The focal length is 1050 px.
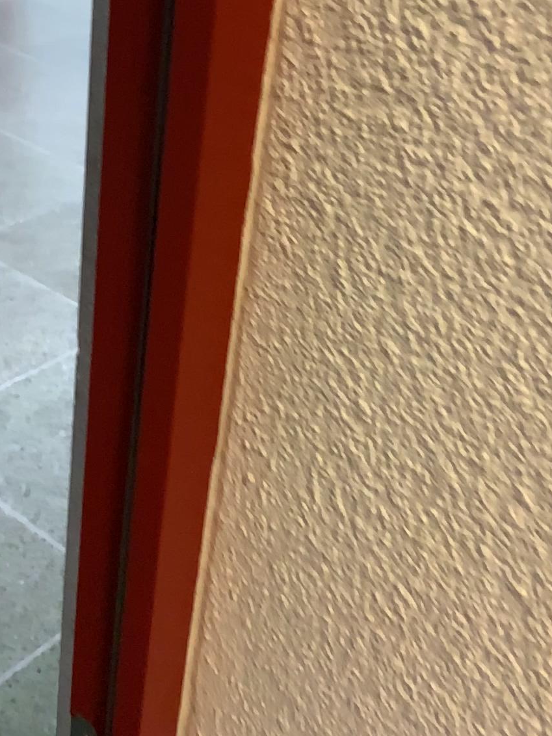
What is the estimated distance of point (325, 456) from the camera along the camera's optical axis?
0.39 meters

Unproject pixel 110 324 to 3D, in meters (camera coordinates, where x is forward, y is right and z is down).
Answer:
(0.41, -0.06, -0.02)

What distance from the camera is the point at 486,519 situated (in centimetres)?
35

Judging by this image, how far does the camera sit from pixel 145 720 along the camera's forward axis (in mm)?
491

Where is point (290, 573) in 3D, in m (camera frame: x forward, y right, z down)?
(0.42, 0.01, 0.08)

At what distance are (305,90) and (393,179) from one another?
4cm

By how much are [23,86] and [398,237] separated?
431cm

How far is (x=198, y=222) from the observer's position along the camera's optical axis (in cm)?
34

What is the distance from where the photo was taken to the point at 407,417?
354mm

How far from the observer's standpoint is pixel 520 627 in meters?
0.36

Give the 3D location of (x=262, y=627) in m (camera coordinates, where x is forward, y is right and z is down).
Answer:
(0.45, -0.01, 0.11)

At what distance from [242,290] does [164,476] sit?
0.09 meters

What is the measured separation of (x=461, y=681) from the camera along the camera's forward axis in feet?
1.26

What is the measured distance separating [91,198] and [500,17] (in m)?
0.18

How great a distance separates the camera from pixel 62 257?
3209 millimetres

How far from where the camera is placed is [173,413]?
1.31ft
